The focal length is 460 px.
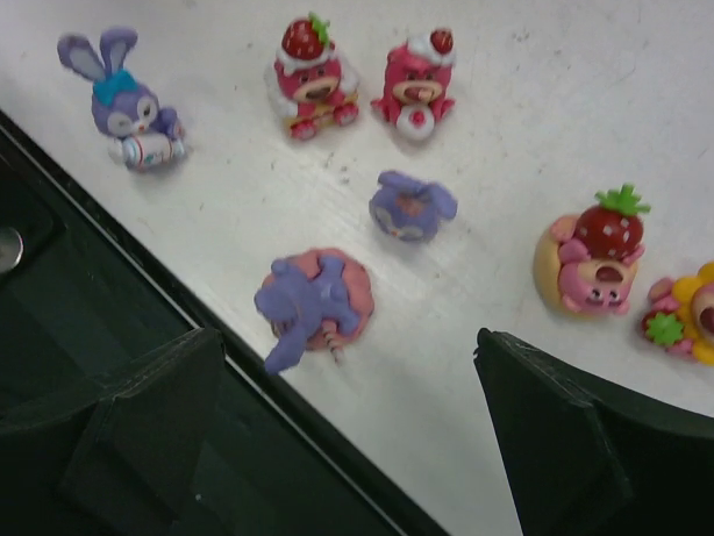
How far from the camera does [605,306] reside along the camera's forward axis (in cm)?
24.0

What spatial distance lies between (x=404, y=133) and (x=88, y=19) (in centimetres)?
23.2

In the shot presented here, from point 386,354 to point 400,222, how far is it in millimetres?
83

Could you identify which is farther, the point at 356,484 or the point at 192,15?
the point at 192,15

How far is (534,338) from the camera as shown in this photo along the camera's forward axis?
27.2cm

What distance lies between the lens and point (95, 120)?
9.72 inches

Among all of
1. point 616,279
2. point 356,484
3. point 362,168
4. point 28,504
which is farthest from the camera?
point 362,168

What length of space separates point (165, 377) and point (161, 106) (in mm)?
248

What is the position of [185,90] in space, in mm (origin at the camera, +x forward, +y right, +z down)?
(297, -113, -117)

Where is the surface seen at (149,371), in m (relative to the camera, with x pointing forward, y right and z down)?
(0.100, -0.045, 0.023)

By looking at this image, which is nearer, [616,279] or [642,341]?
[616,279]

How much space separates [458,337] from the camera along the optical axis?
273 millimetres

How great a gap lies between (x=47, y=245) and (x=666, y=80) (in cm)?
40.9

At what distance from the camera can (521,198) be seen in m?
0.28

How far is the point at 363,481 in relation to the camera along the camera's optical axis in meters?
0.26

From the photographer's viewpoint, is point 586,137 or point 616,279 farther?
point 586,137

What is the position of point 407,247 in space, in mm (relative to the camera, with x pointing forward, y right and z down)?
(281, 31, -13)

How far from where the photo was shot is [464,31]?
30.0 cm

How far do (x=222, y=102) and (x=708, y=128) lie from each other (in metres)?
0.31

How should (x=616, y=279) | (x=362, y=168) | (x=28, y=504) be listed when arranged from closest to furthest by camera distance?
(x=28, y=504)
(x=616, y=279)
(x=362, y=168)

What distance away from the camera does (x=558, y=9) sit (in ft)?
0.99

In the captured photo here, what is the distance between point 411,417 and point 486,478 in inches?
2.13

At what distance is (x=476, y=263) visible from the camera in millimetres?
279
